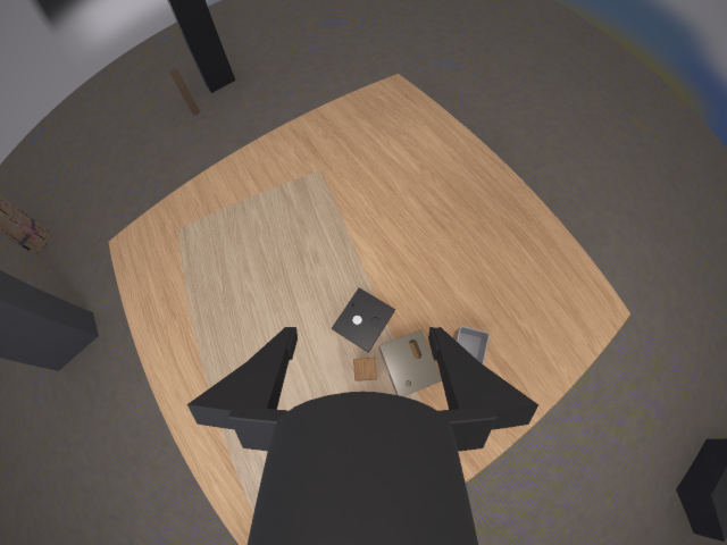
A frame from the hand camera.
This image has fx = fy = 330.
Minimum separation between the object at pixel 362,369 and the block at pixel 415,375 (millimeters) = 11
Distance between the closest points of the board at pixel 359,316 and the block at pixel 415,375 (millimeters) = 9
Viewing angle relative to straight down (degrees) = 21
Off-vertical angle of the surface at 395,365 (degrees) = 90
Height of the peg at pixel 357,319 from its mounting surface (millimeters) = 10
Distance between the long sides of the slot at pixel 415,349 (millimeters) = 11
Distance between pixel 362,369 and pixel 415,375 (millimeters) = 72
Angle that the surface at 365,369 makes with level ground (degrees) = 0
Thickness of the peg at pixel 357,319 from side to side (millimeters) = 13
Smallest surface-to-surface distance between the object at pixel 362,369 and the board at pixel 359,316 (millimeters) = 10
